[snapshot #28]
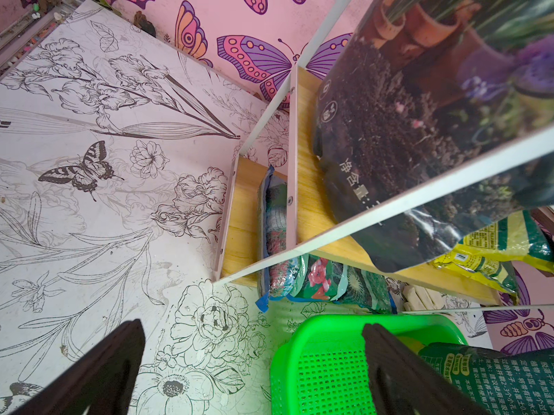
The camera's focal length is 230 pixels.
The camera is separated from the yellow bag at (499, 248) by 0.224 m.
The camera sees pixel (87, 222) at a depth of 0.272 m.
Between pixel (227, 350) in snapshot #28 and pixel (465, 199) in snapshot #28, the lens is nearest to pixel (465, 199) in snapshot #28.
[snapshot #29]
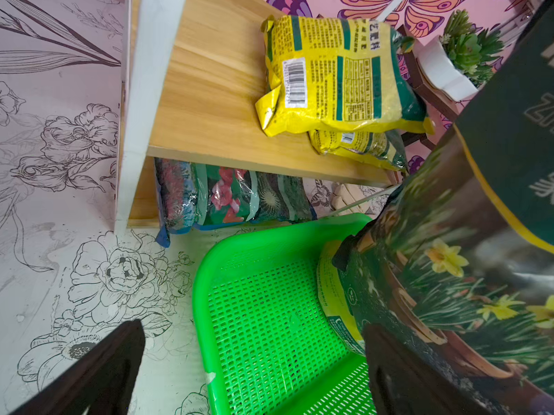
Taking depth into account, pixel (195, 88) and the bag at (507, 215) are 0.224 m apart.
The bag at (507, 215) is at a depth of 0.169 m.
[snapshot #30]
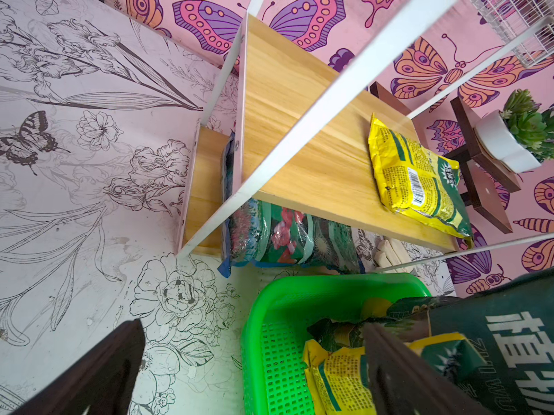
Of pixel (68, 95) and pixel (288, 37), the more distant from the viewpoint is pixel (288, 37).
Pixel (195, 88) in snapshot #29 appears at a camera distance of 0.158 m.
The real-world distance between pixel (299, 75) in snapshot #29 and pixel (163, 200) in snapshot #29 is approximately 0.174 m.
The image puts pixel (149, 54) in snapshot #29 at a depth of 0.078 m.
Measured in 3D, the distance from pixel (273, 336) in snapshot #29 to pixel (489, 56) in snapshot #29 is 0.542 m.
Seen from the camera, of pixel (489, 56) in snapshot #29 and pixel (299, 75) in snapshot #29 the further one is pixel (489, 56) in snapshot #29.
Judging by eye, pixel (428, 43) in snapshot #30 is 0.500 m from the camera.
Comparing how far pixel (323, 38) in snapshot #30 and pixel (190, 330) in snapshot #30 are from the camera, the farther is pixel (323, 38) in snapshot #30.
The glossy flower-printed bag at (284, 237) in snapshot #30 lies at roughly 0.294 m from the camera.
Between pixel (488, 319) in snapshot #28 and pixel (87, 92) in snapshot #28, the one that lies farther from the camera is pixel (488, 319) in snapshot #28.
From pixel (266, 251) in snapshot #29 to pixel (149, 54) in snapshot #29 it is 0.270 m.
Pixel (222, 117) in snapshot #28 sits 0.450 m from the camera.
